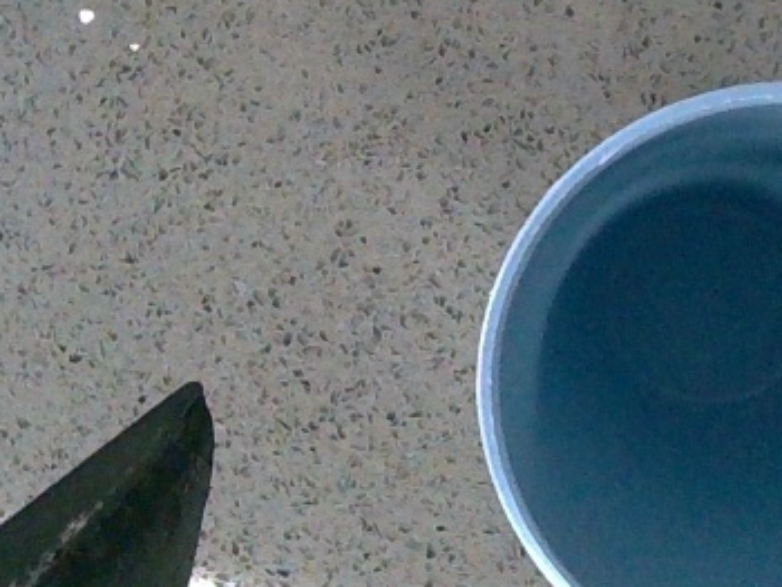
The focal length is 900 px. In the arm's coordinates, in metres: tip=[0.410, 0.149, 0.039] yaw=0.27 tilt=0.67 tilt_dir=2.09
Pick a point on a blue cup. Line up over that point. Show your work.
Blue cup: pixel (749, 304)
Spot straight below the gripper: (605, 376)
Offset right in the picture: about 0.034 m
Offset up in the picture: about 0.018 m
Picture right, in the arm's axes = (cos(yaw), sin(yaw)) = (cos(0.27), sin(0.27)) = (0.964, 0.267)
Picture up, in the arm's axes = (-sin(yaw), cos(yaw)) = (-0.267, 0.964)
Move = offset right * picture right + offset up * picture up = 0.034 * (0.964, 0.267) + 0.018 * (-0.267, 0.964) = (0.028, 0.026) m
New position = tip + move = (0.410, 0.149) + (0.028, 0.026) = (0.438, 0.175) m
Length of the move = sqrt(0.028^2 + 0.026^2) = 0.038 m
Already lined up (within 0.02 m)? 0.038 >= 0.02, so no
